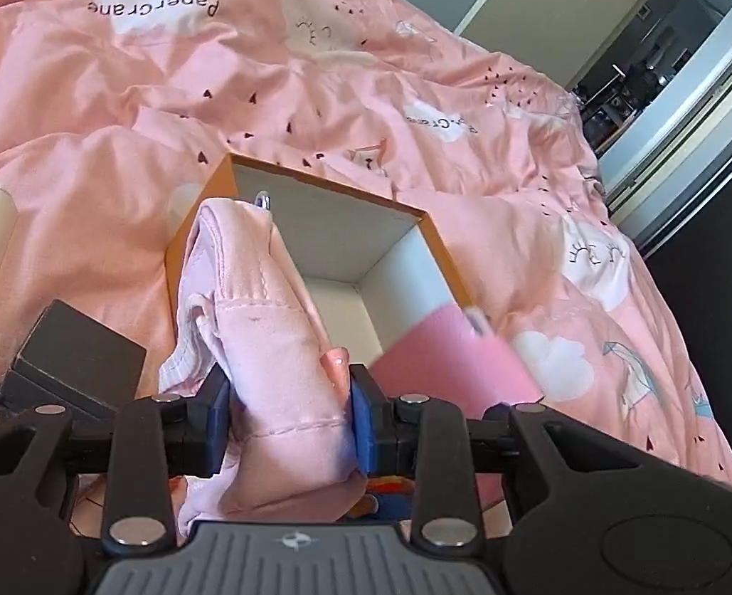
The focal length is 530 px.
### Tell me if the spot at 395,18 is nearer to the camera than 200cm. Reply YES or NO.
YES

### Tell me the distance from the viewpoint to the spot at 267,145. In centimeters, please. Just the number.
55.5

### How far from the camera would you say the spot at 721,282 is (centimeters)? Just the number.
171.7

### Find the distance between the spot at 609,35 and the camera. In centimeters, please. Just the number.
216.6

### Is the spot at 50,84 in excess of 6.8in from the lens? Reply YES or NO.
YES

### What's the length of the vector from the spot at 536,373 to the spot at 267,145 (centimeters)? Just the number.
36.7

